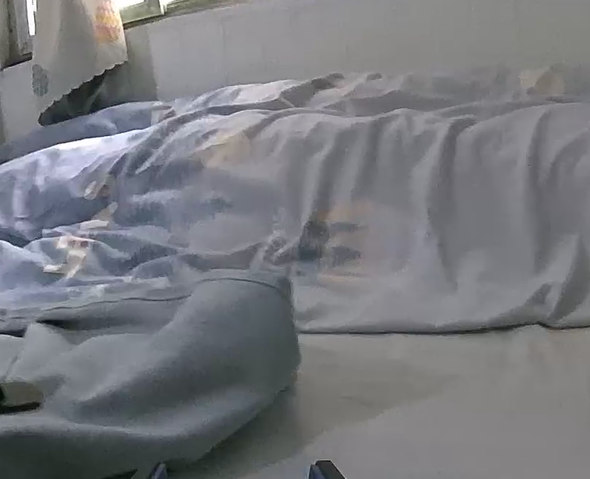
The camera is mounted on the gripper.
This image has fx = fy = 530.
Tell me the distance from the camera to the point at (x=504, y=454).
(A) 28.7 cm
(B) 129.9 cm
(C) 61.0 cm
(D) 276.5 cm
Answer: (A) 28.7 cm
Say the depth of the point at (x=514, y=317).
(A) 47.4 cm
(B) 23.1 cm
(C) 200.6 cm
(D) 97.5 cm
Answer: (A) 47.4 cm
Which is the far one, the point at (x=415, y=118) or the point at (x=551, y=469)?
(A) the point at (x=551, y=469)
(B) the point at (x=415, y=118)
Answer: (B) the point at (x=415, y=118)
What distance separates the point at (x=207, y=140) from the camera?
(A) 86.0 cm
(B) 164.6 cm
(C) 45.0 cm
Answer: (A) 86.0 cm
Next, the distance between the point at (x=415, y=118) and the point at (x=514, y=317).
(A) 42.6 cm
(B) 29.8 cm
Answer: (A) 42.6 cm
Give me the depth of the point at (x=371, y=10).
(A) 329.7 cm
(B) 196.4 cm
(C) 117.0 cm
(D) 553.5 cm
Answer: (C) 117.0 cm
